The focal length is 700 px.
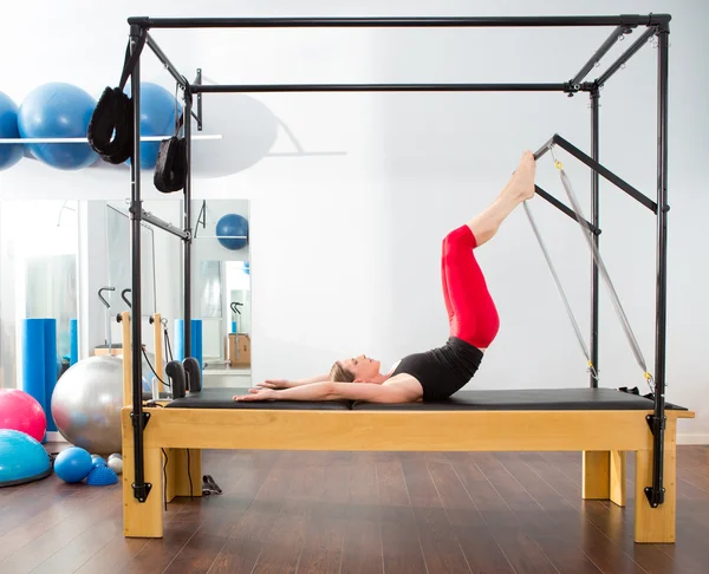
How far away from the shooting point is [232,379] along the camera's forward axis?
463 centimetres

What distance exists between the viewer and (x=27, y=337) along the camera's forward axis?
14.0 ft

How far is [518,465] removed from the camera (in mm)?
3840

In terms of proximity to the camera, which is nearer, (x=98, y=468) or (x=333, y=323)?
(x=98, y=468)

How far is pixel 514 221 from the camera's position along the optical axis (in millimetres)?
4633

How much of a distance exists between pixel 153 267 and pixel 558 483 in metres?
2.80

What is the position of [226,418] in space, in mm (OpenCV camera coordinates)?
(-478, 491, 2627)

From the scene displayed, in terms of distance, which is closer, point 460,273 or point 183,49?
point 460,273

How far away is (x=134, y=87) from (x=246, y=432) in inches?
53.0

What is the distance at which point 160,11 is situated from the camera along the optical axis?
4703 mm

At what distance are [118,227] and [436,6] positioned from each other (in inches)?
101

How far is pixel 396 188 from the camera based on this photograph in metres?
4.66

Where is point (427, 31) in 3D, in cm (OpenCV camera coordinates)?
(49, -171, 471)

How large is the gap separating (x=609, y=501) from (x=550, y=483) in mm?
360

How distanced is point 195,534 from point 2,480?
1319 millimetres

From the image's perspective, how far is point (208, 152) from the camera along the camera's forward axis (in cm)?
468

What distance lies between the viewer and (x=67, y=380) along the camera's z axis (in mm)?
3879

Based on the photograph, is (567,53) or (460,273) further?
(567,53)

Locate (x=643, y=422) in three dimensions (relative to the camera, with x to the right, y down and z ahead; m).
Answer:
(1.06, 0.50, 2.59)

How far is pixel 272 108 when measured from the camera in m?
4.70

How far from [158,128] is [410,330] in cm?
201
